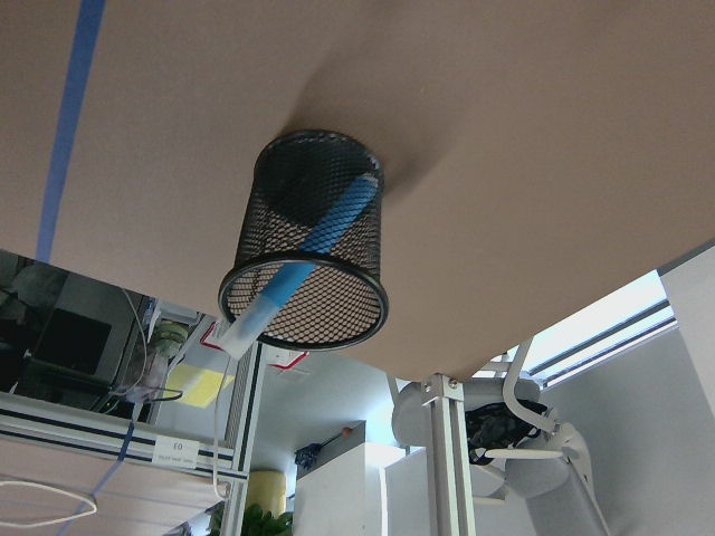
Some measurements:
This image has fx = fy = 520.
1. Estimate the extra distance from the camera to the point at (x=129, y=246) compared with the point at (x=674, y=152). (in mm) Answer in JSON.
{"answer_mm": 85}
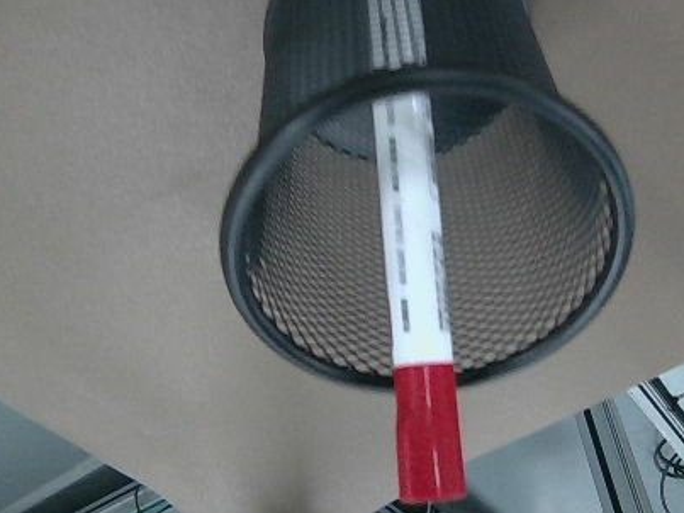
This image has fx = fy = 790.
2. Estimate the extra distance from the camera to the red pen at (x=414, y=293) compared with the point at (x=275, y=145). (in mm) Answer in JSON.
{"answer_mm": 27}
